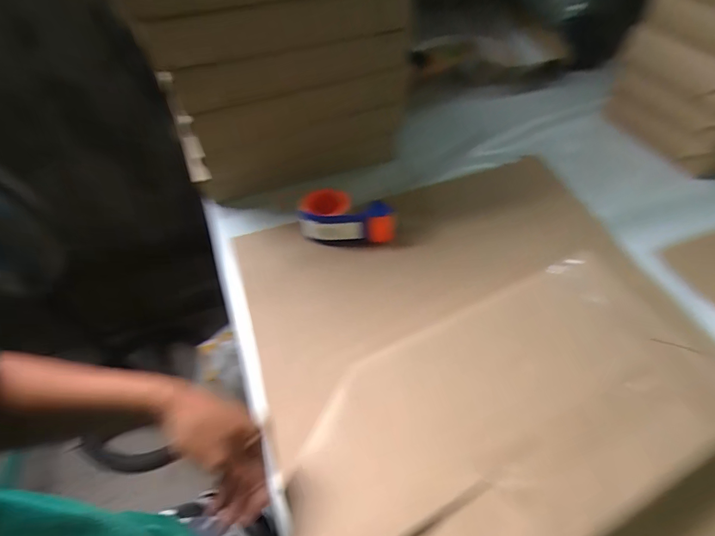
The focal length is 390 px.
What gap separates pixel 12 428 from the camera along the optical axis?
1.040 ft

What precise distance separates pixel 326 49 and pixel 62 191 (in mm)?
1137

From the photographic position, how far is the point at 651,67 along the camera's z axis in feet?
2.819

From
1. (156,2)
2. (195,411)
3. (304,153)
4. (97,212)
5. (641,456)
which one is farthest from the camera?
(97,212)

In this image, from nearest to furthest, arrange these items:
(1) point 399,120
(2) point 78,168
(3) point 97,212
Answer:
(1) point 399,120
(2) point 78,168
(3) point 97,212

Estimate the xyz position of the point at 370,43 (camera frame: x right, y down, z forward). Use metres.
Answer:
(0.022, -0.378, 0.662)

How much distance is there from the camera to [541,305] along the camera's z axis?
515 mm

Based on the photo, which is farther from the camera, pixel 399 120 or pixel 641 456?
pixel 399 120

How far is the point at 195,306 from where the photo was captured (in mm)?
1384

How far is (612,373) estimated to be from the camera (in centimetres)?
45.7

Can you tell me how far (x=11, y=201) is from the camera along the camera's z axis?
21.41 inches

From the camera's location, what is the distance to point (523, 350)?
0.477 m

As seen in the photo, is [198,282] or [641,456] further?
[198,282]

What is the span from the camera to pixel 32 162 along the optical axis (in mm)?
1209

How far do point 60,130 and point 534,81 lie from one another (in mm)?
1280

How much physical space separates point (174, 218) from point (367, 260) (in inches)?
35.35

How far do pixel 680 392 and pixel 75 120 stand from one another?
4.599 feet

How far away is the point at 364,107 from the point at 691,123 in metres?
0.597

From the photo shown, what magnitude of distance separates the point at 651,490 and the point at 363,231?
468mm

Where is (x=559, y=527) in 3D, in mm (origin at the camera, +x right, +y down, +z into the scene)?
(185, 238, 360)

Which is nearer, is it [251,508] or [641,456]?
[251,508]

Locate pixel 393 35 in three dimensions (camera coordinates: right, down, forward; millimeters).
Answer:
(61, -394, 665)

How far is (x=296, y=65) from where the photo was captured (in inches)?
23.88
